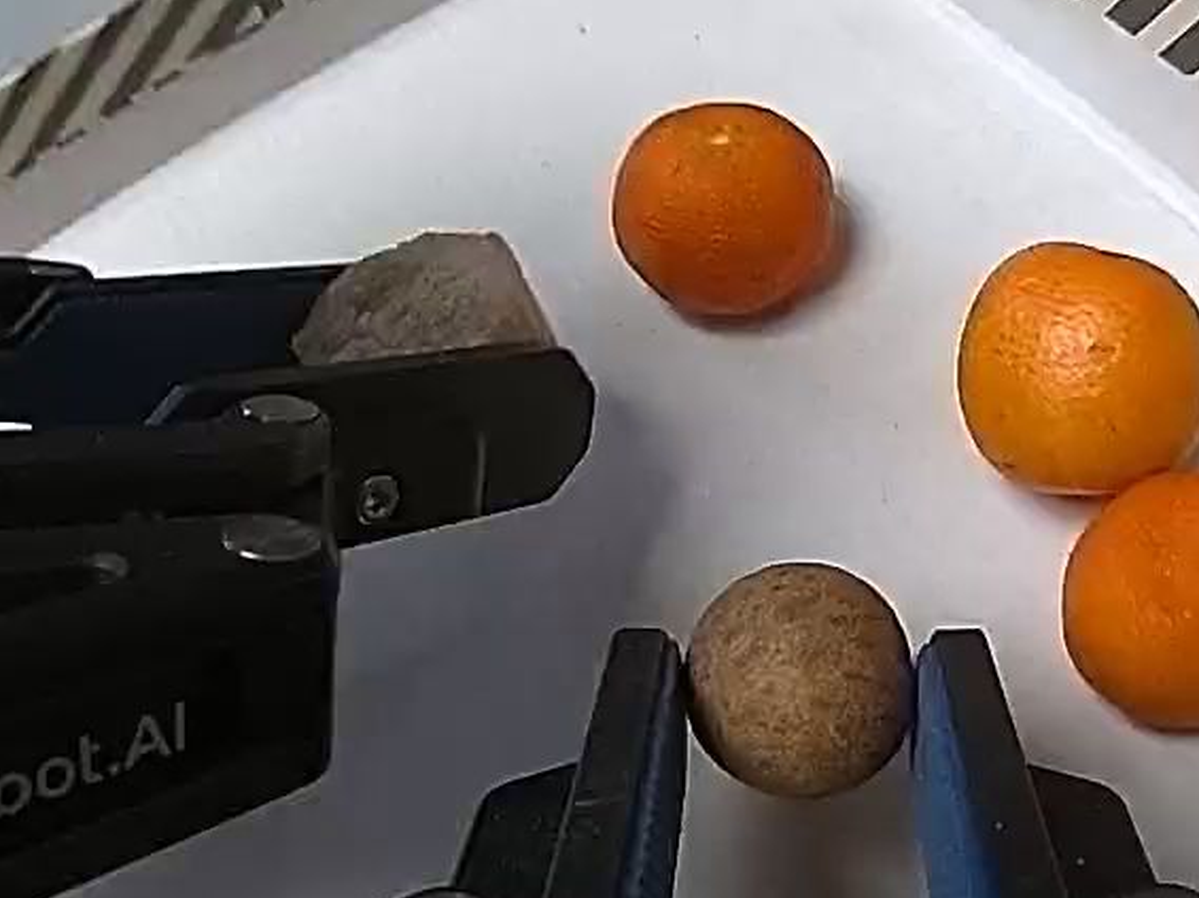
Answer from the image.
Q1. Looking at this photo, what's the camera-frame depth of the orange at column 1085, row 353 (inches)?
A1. Its depth is about 6.0 in.

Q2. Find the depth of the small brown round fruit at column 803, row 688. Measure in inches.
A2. Maybe 4.5 in.

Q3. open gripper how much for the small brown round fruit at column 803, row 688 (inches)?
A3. Just about 0.8 in.

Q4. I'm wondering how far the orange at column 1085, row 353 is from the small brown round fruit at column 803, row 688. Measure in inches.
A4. 2.4 in or so.

